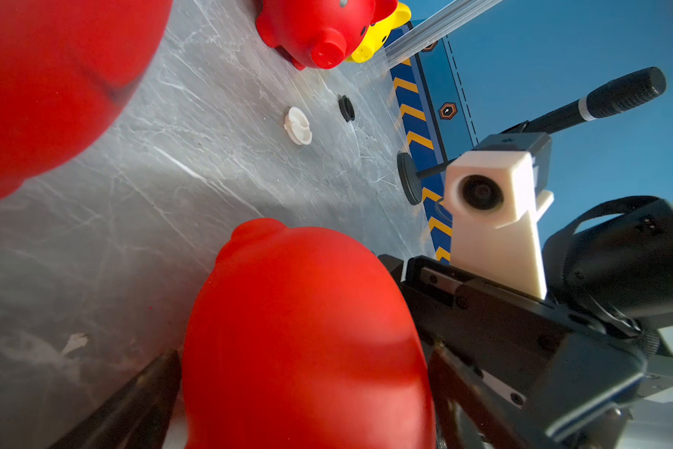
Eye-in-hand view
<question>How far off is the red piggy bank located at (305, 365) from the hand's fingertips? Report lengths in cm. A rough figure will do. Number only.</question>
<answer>3</answer>
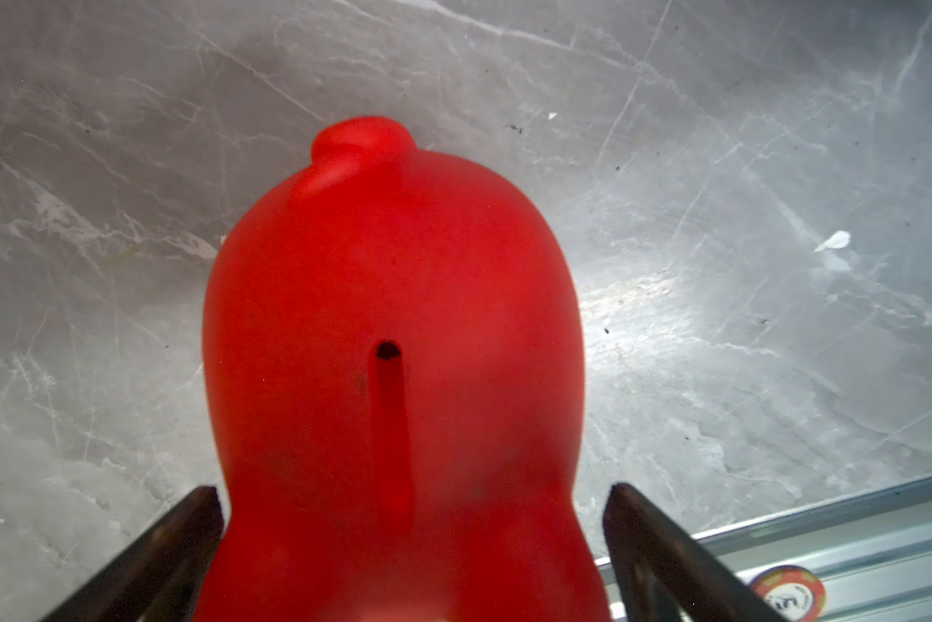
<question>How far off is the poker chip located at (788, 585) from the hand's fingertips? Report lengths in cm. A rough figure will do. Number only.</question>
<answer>24</answer>
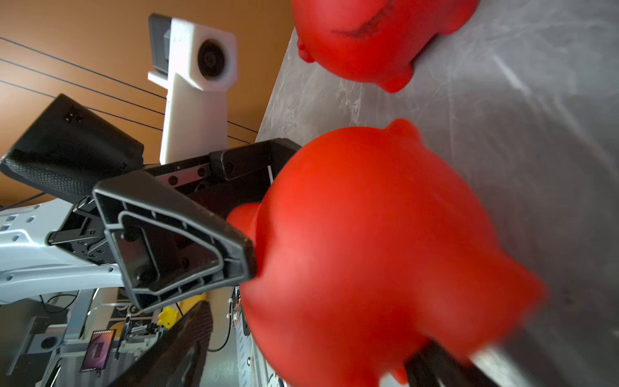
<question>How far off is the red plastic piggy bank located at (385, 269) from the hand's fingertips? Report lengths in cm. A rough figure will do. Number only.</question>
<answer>5</answer>
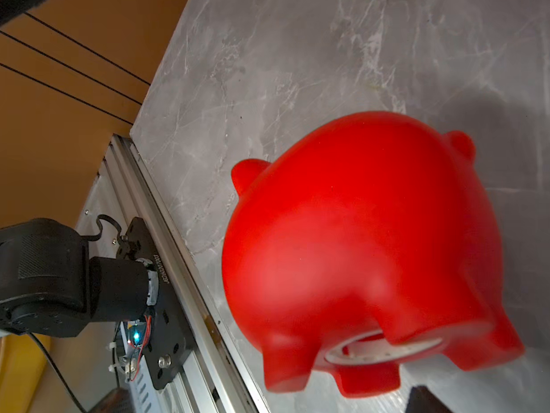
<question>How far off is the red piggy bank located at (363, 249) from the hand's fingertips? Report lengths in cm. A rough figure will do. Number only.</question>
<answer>5</answer>
